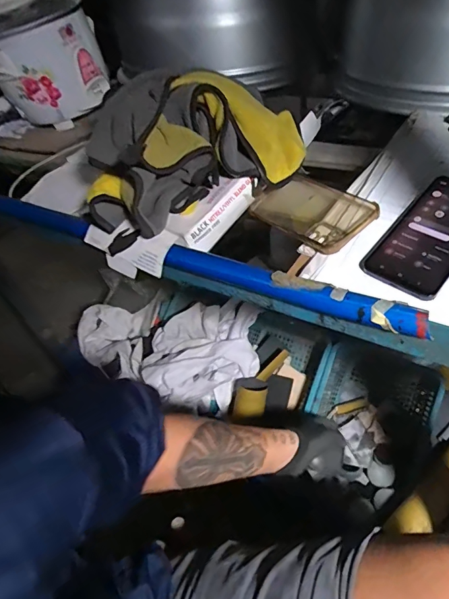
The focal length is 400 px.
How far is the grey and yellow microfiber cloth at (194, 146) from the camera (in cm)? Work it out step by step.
Edges: (87, 212), (298, 126)
Real size ≈ 26.8 cm
Size in the image = √((298 − 87)² + (212 − 126)²) = 228 px
Depth = focal length × real size / size in the image = 400 × 26.8 / 228 = 47.0 cm
